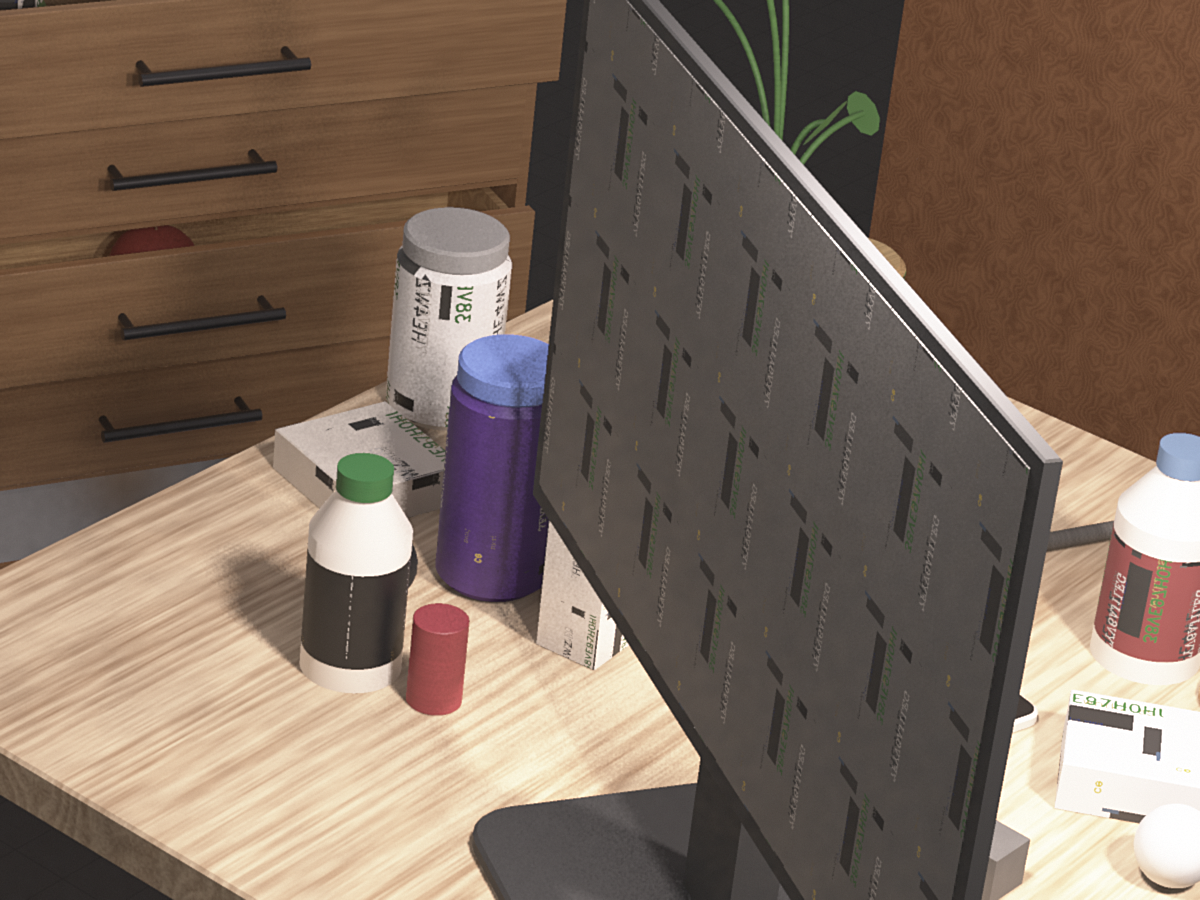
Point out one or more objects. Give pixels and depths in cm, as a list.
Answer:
- box (362, 432): 214.1 cm
- jar (443, 305): 215.8 cm

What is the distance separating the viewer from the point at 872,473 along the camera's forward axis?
1532mm

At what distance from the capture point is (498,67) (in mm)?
3179

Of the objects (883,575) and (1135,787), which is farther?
(1135,787)

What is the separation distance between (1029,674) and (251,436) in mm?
1419

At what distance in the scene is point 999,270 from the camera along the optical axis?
8.666 ft

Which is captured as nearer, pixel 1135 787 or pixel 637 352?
pixel 637 352

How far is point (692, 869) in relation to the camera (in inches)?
70.94

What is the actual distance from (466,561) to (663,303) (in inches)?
13.05

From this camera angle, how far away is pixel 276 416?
10.934ft

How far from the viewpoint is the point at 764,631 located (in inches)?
65.34

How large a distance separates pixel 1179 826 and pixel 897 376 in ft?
1.466

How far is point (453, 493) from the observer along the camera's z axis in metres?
2.018

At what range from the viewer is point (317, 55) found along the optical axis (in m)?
3.093

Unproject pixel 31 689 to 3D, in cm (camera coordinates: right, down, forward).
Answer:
(-30.0, 12.6, 192.5)

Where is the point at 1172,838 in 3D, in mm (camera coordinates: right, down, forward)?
(290, 196, 1846)

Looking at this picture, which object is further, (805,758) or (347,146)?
(347,146)

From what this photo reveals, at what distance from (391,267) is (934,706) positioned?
181.3cm
